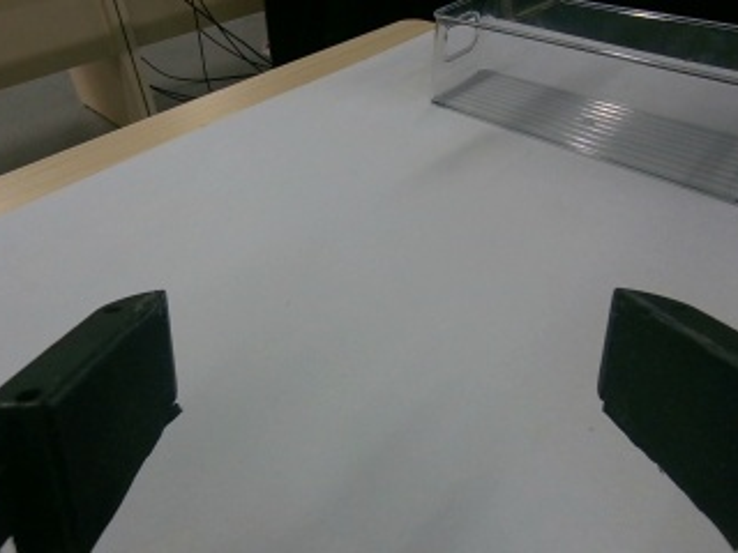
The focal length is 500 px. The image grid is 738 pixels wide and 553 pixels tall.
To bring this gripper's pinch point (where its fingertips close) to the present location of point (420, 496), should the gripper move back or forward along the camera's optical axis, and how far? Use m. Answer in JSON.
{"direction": "forward", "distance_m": 0.082}

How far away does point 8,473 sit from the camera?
59 millimetres

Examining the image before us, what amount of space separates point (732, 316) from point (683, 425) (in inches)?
9.07

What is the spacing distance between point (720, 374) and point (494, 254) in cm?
23.1

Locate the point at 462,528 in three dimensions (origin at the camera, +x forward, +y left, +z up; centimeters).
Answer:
(18.7, -3.5, -9.4)

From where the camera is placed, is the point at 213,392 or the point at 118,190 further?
the point at 118,190

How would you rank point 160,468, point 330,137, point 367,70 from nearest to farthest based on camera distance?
point 160,468, point 330,137, point 367,70

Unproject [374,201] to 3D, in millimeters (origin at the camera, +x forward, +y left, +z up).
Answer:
(340, -3, 51)

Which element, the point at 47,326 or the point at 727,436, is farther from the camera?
the point at 47,326

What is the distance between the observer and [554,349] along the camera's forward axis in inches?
9.85

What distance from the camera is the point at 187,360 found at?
240 mm

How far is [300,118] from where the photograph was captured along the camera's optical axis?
431 millimetres

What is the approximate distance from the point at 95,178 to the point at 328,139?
7.02 inches

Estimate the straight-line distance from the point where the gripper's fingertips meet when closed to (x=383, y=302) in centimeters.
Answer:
15.8

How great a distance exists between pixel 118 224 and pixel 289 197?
4.43 inches

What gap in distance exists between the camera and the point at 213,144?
1.300ft

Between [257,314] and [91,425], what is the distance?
0.650ft

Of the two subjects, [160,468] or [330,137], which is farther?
[330,137]

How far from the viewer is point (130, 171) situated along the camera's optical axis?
0.366 metres

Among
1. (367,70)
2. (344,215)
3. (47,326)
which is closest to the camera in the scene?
(47,326)

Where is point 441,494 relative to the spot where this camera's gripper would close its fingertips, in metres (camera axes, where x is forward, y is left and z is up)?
(0.082, -0.023, -0.078)

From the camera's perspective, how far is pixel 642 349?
0.295 feet

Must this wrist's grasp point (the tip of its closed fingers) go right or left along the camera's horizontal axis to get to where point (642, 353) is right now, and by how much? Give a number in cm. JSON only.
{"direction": "right", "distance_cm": 4.3}

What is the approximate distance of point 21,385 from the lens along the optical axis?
62mm

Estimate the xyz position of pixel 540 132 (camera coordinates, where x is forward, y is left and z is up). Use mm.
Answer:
(399, -135, 114)

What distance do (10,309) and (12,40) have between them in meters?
1.460

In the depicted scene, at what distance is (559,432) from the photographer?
0.714 feet
